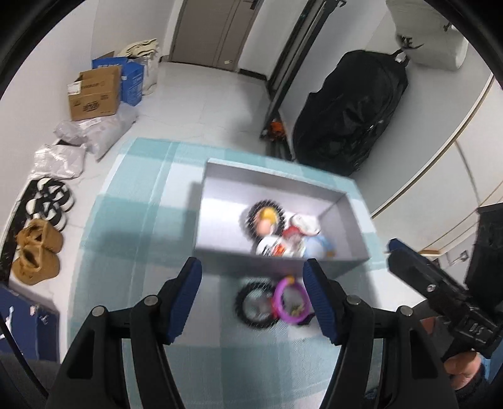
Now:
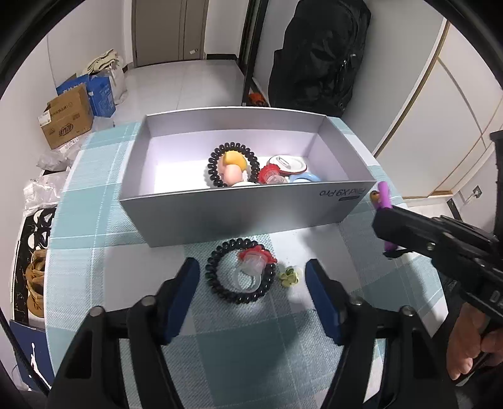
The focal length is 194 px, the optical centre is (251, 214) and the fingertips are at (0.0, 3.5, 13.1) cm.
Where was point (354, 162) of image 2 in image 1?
[356, 238]
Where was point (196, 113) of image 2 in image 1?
[247, 171]
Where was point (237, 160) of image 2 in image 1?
[270, 216]
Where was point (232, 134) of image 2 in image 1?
[269, 191]
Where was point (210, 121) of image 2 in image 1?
[255, 178]
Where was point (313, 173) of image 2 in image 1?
[323, 234]
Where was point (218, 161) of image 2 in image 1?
[256, 214]
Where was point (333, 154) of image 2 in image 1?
[343, 226]
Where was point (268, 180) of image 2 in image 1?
[289, 238]
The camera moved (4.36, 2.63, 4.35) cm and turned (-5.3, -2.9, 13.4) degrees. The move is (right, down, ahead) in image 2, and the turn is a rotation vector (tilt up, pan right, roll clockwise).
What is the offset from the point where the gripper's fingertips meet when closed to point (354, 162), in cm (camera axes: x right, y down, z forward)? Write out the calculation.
In image 1: (356, 238)
Lens distortion: too large to triangulate
Depth by eye ≈ 15.2 cm
Right of the camera ≈ 9.3 cm
Down from the camera ≈ -4.7 cm
From the fingertips = (right, down, depth) − fingertips = (9.3, -4.7, 15.2) − (0.0, 3.5, 13.1) = (9.3, -8.2, 2.1) cm
Would closing now pinch that exact spot? no
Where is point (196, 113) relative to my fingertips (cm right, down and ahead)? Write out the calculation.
In image 1: (247, 171)
Lens distortion: too large to triangulate
Depth by eye ≈ 15.0 cm
Right of the camera ≈ -4.8 cm
Down from the camera ≈ -9.0 cm
From the fingertips = (right, down, depth) − fingertips = (-4.8, -9.0, 15.0) − (0.0, 3.5, 13.1) = (-4.8, -12.5, 1.9) cm
Would closing now pinch that exact spot? no
